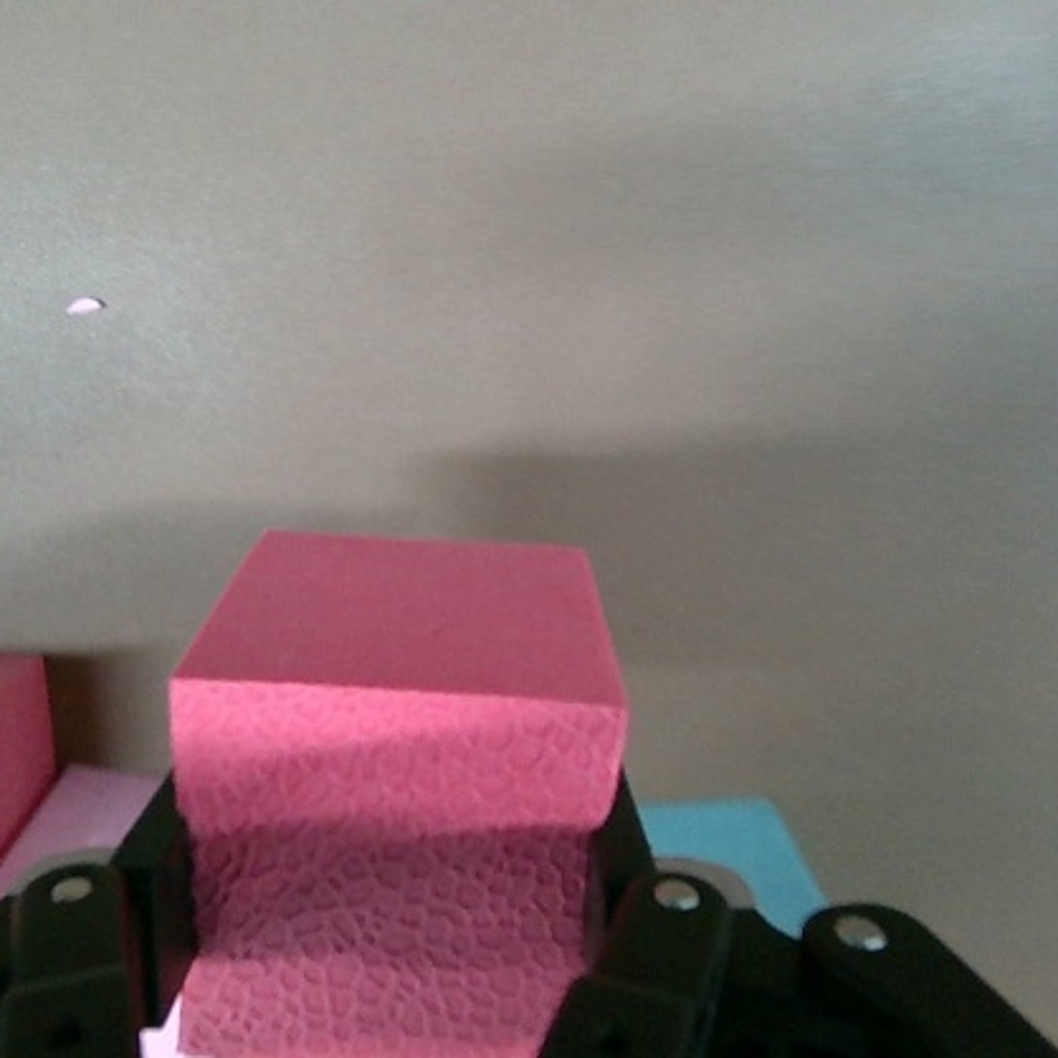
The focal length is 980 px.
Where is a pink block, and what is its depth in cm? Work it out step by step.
Pixel: (398, 709)
Opposite edges: (178, 793), (613, 793)
Size in pixels = 613 - 178 = 435 px
Physical size ≈ 5.7 cm
Depth = focal length · physical size / size in pixels = 980 · 5.7 / 435 = 12.8 cm
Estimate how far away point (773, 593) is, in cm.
25.9
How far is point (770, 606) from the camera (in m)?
0.26
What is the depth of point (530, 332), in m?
0.24
